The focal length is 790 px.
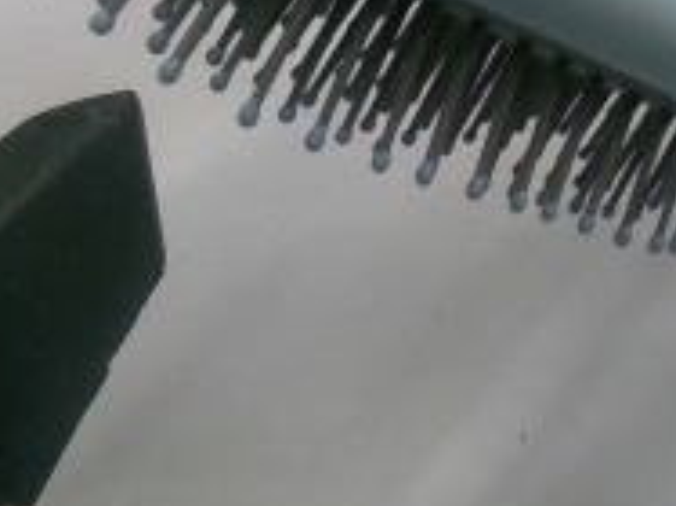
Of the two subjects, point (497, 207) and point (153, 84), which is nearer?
point (497, 207)

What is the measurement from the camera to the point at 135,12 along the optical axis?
12.30 inches

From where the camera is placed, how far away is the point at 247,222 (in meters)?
0.243

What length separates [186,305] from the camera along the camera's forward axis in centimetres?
22.2

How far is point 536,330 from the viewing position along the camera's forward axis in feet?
0.721

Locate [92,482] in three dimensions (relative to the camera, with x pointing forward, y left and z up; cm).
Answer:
(19.0, 5.4, -5.1)

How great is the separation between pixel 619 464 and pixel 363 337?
74mm

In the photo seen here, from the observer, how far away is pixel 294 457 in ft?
0.636

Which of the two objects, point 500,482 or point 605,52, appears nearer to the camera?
point 605,52

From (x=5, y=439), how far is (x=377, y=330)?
150mm

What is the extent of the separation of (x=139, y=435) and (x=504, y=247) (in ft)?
0.378

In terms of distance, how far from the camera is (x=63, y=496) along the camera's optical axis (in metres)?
0.187

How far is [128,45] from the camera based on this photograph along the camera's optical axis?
0.299 meters

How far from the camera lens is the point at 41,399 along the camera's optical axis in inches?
3.13

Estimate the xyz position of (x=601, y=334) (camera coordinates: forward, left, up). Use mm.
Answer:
(219, -76, -23)

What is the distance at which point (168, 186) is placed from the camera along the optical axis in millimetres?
251

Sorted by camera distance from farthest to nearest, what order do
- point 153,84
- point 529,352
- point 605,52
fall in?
1. point 153,84
2. point 529,352
3. point 605,52

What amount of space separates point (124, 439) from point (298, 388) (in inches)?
1.65

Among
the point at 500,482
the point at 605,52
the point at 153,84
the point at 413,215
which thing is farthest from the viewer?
the point at 153,84

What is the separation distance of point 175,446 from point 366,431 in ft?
0.148

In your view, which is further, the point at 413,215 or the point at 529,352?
the point at 413,215

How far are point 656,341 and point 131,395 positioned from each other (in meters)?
0.142

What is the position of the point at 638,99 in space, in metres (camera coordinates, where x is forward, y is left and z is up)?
(0.104, -0.042, 0.021)
